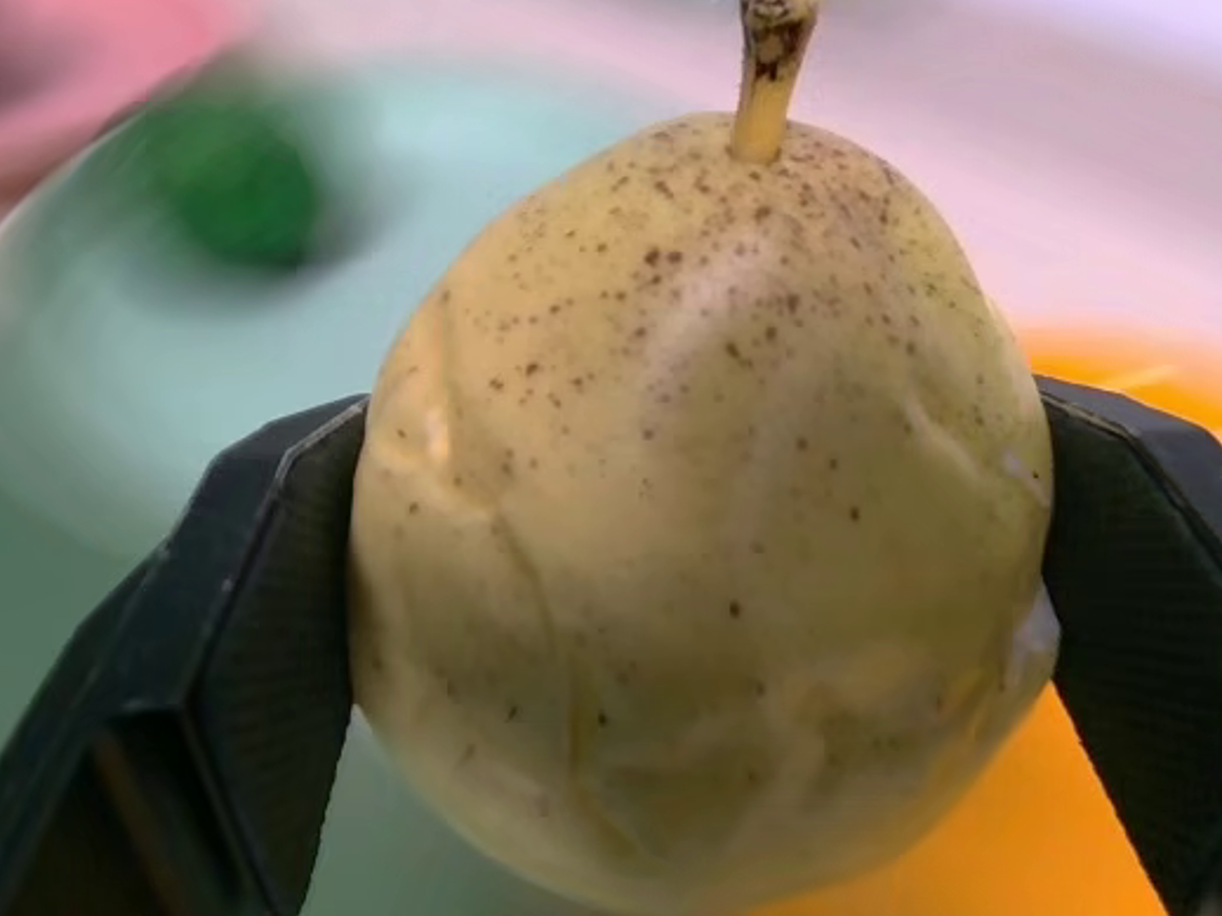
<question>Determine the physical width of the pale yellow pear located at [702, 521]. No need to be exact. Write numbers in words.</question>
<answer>six centimetres</answer>
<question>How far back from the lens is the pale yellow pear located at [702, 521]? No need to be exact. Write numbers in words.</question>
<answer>seven centimetres</answer>
